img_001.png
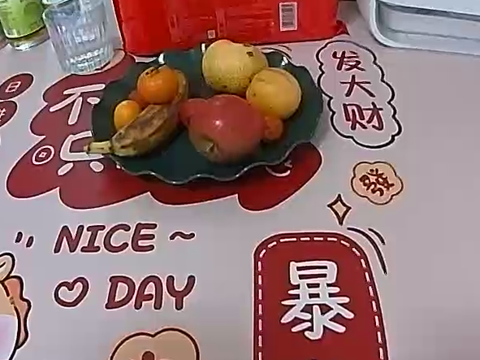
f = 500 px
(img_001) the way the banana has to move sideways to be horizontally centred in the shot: right.
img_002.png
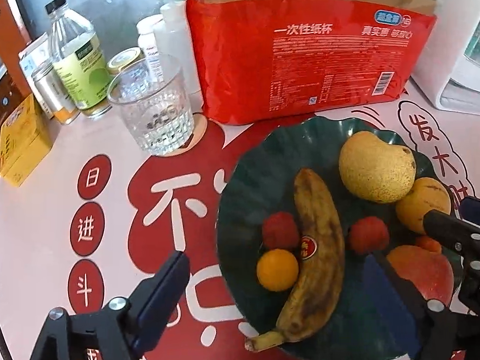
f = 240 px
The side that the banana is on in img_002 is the right.
